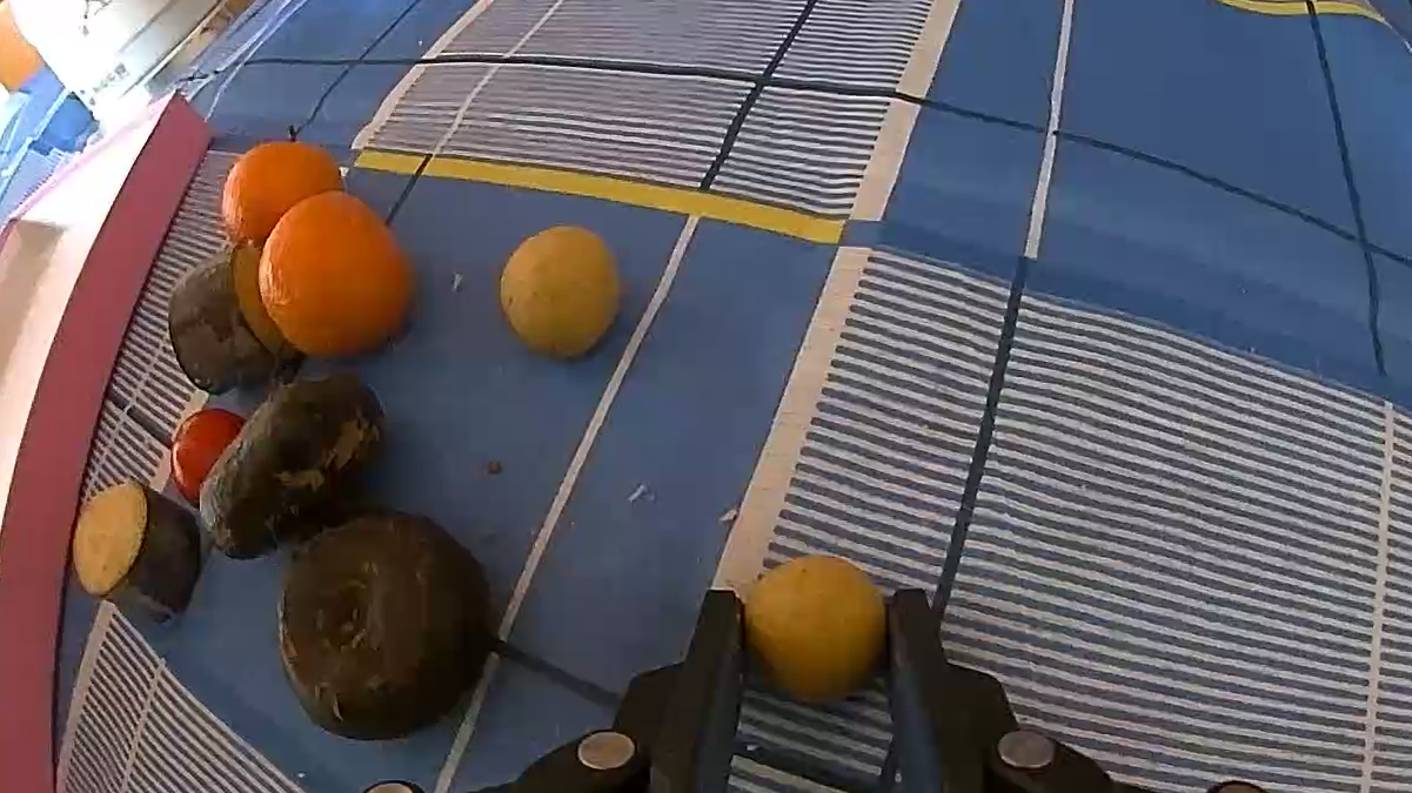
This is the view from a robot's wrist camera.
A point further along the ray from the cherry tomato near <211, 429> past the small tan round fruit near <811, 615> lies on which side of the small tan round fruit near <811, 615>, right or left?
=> right
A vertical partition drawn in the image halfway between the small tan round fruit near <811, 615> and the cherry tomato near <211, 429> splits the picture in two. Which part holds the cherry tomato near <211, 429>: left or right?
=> left
